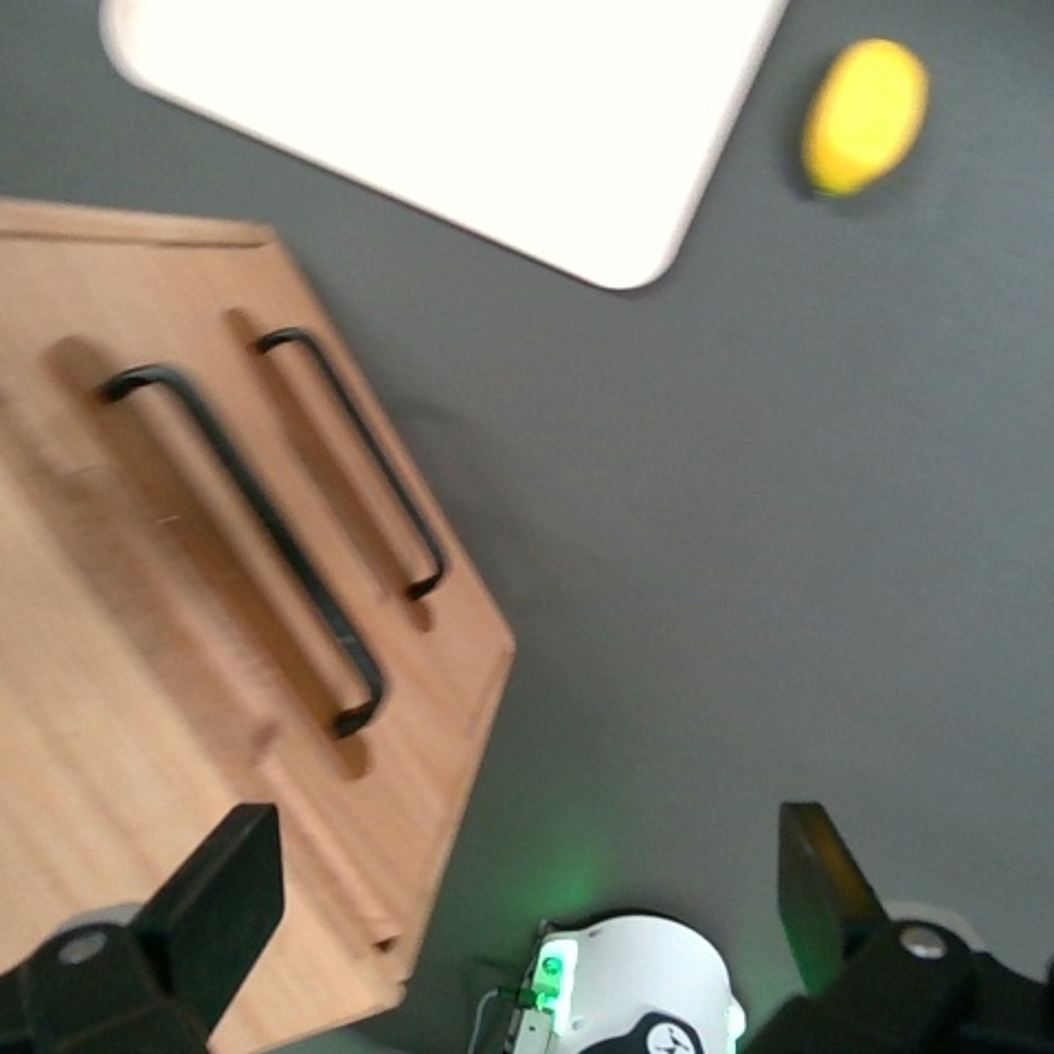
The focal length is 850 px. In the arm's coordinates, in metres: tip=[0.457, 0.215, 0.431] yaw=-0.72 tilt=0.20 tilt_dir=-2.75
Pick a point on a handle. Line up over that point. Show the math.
Handle: pixel (161, 374)
Where the gripper would land: (620, 406)
Error right in the image ~ -0.160 m
Error up in the image ~ 0.060 m
Image right, in the arm's axes = (cos(yaw), sin(yaw)) = (cos(-0.72), sin(-0.72)) = (0.752, -0.659)
Image up, in the arm's axes = (-sin(yaw), cos(yaw)) = (0.659, 0.752)
Move = error right * image right + error up * image up = -0.160 * (0.752, -0.659) + 0.060 * (0.659, 0.752) = (-0.081, 0.151) m
Target = tip + move = (0.457, 0.215) + (-0.081, 0.151) = (0.376, 0.366) m
Distance to move = sqrt((-0.081)**2 + 0.151**2) = 0.171 m
Lined up to begin with (within 0.02 m)? 0.171 >= 0.02, so no
